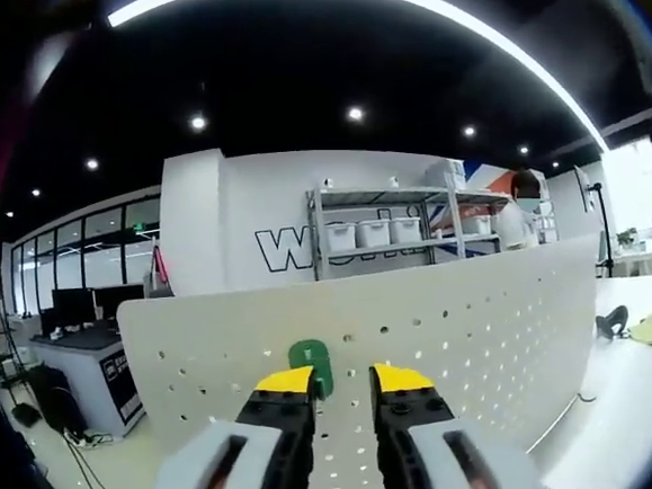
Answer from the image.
**Is the perforated mounting plate at [422, 341] out past 0.2 feet from the camera? (yes/no)**
Yes

**Is the surface at [409, 197] out past 20 feet from the camera? (yes/no)**
No

**Is the surface at [356, 207] out past 19 feet from the camera? (yes/no)**
No

